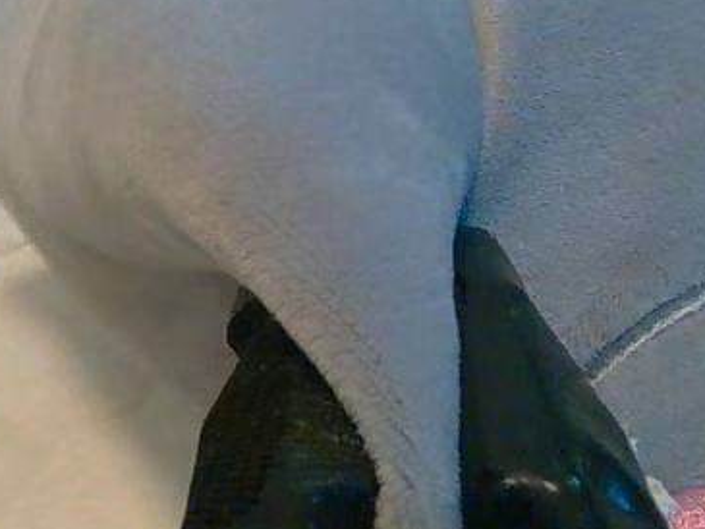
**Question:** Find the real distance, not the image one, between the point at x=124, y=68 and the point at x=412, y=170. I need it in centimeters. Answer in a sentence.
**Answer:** It comes to 4.0 cm.

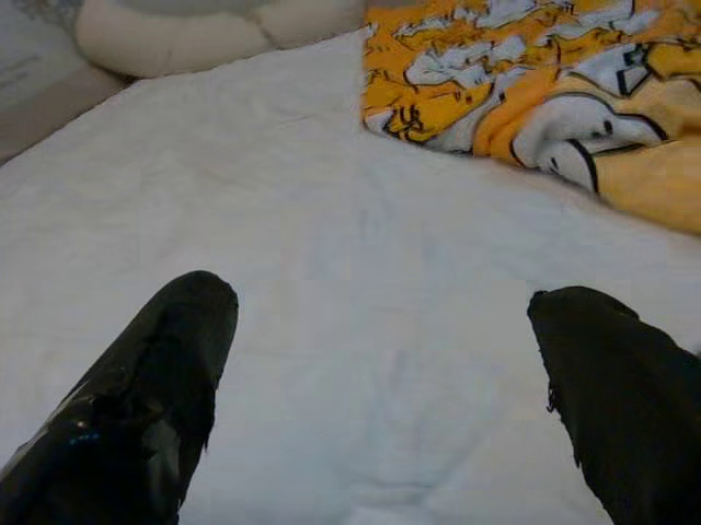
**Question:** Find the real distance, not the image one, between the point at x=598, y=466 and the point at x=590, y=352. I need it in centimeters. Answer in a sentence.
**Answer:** It comes to 1.9 cm.

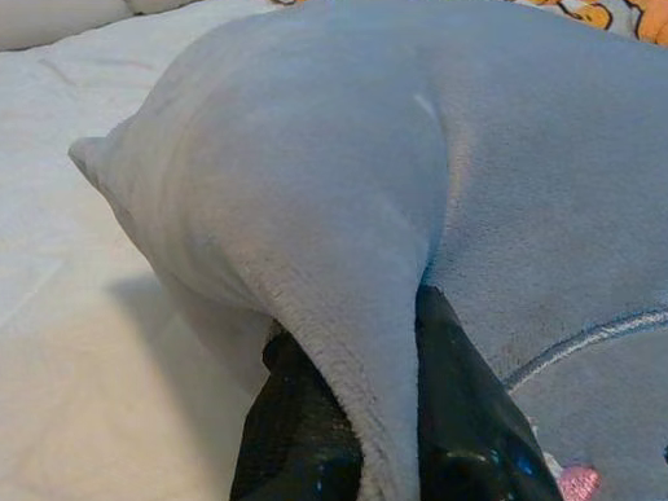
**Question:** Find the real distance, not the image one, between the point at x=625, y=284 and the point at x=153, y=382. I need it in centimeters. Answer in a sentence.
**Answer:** It comes to 29.3 cm.

